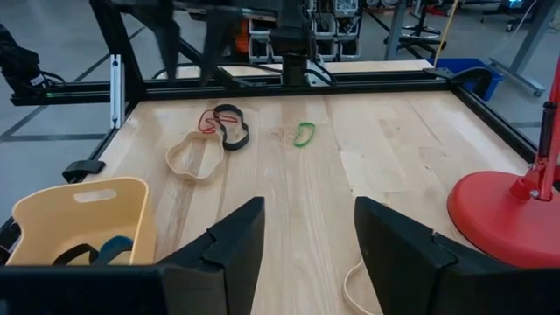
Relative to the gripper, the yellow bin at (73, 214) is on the left.
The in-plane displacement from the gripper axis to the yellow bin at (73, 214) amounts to 10.3in to the left and 5.0in down.
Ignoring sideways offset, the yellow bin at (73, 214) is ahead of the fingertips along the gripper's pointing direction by 7.7in.
